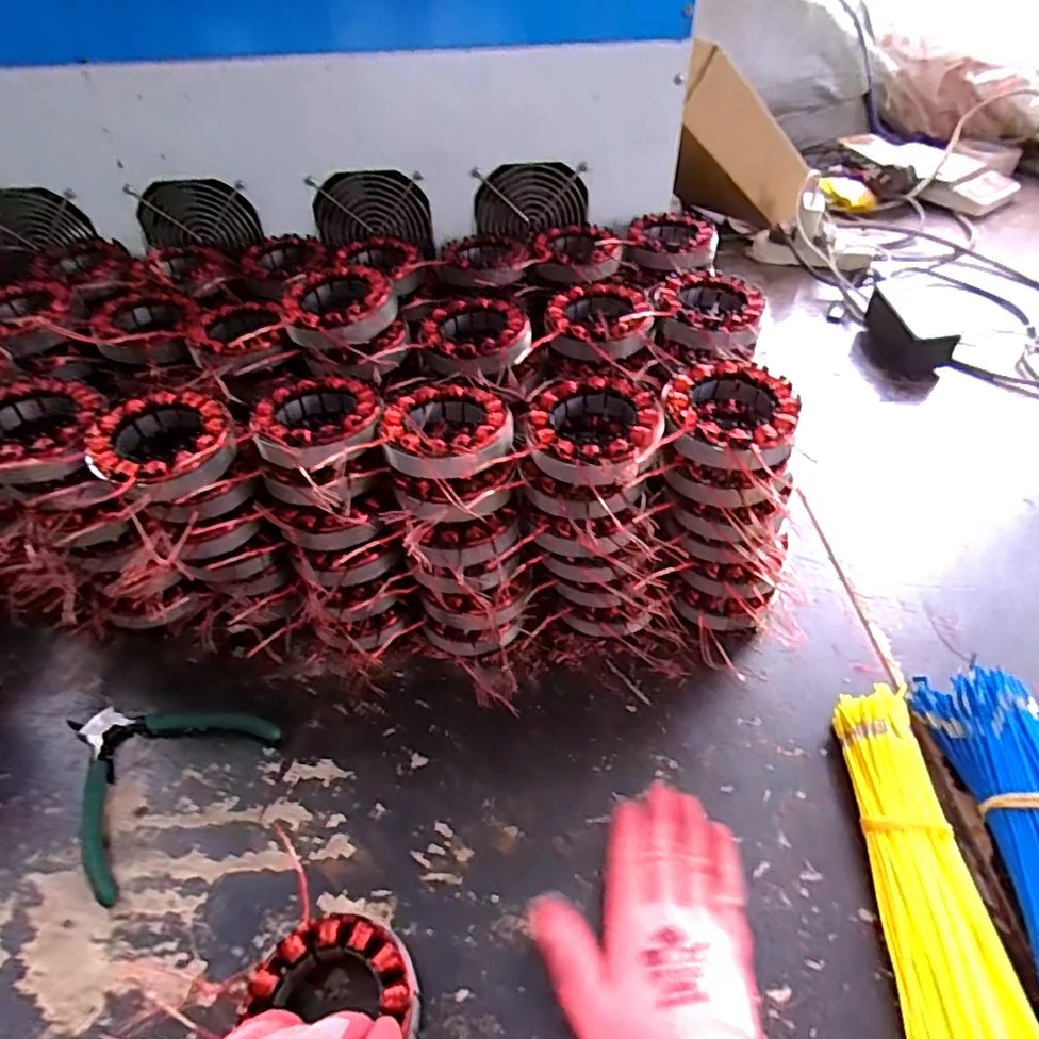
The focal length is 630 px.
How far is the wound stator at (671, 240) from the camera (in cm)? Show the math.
Endpoints: (625, 242), (718, 242)
True size ≈ 9.3 cm
Apparent size = 718 − 625 = 93 px
Distance from the camera = focal length × true size ÷ apparent size = 630 × 9.3 ÷ 93 = 63.0 cm
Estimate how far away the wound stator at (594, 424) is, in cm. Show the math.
Endpoints: (524, 431), (664, 431)
True size ≈ 9.3 cm
Apparent size = 664 − 524 = 140 px
Distance from the camera = focal length × true size ÷ apparent size = 630 × 9.3 ÷ 140 = 41.9 cm
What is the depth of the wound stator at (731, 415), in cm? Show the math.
Endpoints: (663, 406), (800, 406)
True size ≈ 9.2 cm
Apparent size = 800 − 663 = 137 px
Distance from the camera = focal length × true size ÷ apparent size = 630 × 9.2 ÷ 137 = 42.3 cm
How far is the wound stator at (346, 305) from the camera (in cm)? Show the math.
Endpoints: (281, 305), (397, 305)
True size ≈ 9.3 cm
Apparent size = 397 − 281 = 116 px
Distance from the camera = focal length × true size ÷ apparent size = 630 × 9.3 ÷ 116 = 50.5 cm
